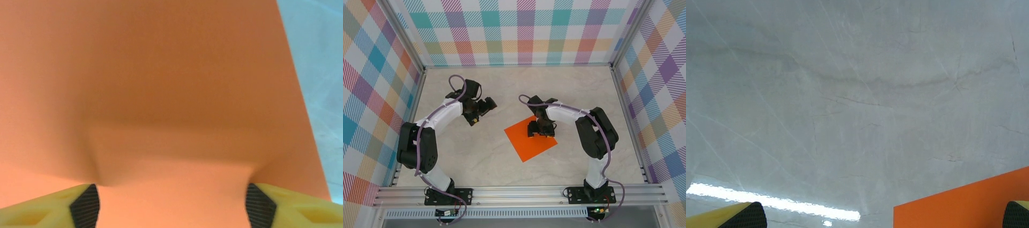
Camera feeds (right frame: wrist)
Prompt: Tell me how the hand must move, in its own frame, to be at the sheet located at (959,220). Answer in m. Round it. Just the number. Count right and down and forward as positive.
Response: (0.08, 0.13, 0.12)

